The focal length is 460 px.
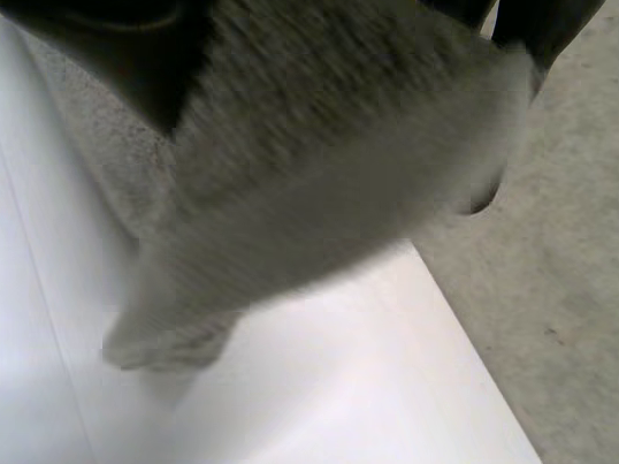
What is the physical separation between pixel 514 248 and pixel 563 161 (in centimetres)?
13.1

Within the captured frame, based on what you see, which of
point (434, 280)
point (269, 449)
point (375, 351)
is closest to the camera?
point (269, 449)

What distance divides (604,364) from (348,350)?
1.116 ft

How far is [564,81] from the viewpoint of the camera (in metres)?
0.575

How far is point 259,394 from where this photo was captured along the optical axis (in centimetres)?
41.3

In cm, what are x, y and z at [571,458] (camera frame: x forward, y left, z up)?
(59.9, -34.7, -30.1)

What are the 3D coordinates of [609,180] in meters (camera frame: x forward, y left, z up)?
(0.552, -0.375, 0.065)

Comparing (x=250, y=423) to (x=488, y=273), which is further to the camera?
(x=488, y=273)

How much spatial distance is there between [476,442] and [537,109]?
43.6 cm

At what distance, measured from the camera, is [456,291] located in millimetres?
679

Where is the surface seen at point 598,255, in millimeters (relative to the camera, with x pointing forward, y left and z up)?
(564, -367, -29)

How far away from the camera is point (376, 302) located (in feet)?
1.902

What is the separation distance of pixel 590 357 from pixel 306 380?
386 mm

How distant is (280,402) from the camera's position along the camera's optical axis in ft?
1.382

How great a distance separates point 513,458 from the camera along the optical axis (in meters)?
0.583

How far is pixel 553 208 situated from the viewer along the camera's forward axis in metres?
0.593

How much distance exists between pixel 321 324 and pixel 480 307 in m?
0.283

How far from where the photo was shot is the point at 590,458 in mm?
584

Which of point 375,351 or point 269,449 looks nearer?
point 269,449

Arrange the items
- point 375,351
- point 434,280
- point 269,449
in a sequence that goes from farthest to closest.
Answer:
point 434,280, point 375,351, point 269,449

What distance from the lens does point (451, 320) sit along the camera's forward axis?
26.12 inches

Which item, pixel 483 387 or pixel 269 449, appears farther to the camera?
pixel 483 387

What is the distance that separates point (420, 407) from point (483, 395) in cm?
14.3
